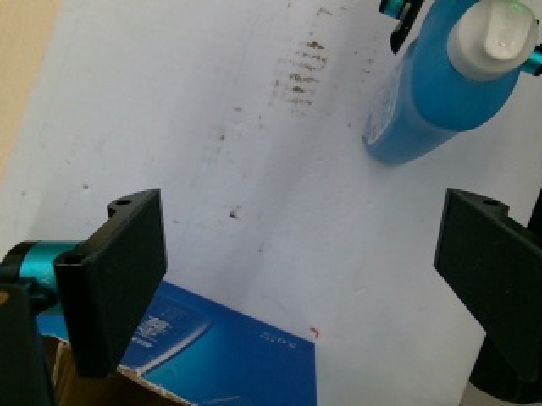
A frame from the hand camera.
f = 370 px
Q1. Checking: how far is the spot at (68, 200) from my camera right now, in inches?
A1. It's 14.5 inches away.

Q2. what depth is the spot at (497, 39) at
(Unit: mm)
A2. 150 millimetres or so.

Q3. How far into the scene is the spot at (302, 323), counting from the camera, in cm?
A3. Maybe 34.7 centimetres.

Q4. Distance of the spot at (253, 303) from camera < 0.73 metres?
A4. yep

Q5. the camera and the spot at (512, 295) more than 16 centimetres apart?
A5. nope

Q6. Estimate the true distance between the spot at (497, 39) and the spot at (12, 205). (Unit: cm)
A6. Around 42.9 centimetres.

